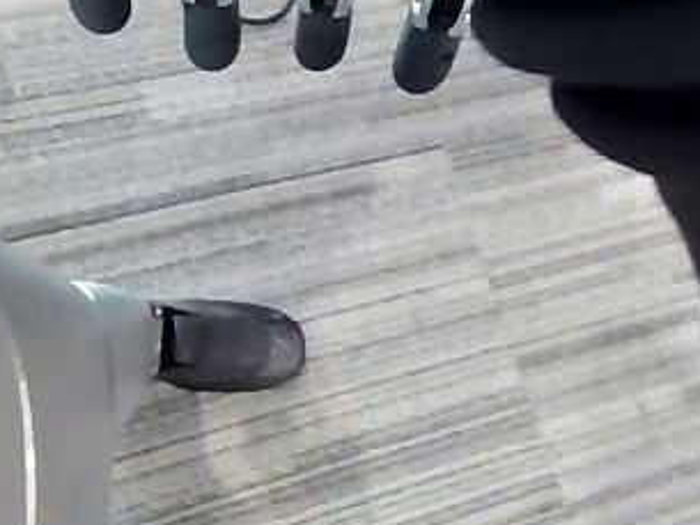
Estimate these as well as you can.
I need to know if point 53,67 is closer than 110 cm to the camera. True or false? True.
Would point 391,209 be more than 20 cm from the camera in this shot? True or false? True.
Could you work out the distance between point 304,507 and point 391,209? 24.4 cm.
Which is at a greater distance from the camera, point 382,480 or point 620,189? Point 620,189.
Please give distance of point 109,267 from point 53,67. 17.9 cm.
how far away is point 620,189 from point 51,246 49.9 cm.
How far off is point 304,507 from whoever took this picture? 54.5 cm.
